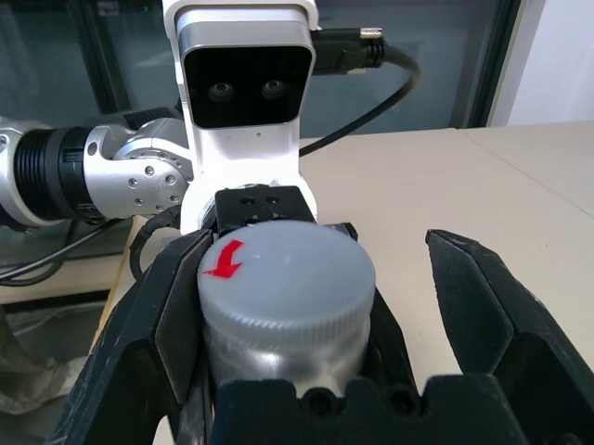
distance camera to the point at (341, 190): 0.584 metres
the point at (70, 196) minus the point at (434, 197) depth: -0.325 metres
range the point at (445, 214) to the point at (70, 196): 0.455 metres
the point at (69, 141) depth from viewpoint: 0.224 metres
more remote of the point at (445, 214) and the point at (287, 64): the point at (445, 214)
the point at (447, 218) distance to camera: 0.499 metres
